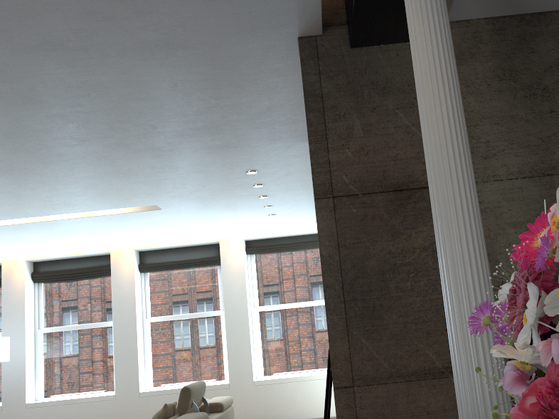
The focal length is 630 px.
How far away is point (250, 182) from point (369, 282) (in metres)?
3.73

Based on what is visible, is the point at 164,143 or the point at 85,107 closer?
the point at 85,107

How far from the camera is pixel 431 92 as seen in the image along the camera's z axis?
223cm

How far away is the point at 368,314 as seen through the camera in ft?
10.9

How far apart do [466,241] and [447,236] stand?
0.22 ft

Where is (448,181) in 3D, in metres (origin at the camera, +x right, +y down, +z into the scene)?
(0.59, -0.10, 2.16)

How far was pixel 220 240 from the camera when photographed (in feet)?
34.9

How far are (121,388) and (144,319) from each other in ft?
3.83

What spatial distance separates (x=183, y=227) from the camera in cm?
917

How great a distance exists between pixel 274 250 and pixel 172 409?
16.2 ft

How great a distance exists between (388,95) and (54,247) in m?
7.60

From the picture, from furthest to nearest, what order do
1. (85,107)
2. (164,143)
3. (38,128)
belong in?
(164,143), (38,128), (85,107)

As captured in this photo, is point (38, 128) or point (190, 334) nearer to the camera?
point (38, 128)

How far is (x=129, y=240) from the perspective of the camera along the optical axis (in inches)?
387

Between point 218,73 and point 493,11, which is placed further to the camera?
point 218,73

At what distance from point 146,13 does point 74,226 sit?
18.5 feet

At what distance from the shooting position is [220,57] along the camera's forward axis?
3837 mm

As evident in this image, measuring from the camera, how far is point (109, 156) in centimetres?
558

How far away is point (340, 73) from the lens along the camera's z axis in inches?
141

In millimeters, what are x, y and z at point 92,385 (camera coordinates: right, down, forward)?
(-3109, 2938, 10675)

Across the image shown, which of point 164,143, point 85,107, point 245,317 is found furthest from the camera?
point 245,317

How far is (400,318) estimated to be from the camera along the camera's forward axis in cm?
329

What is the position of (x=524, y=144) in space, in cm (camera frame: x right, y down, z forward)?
(135, -36, 342)
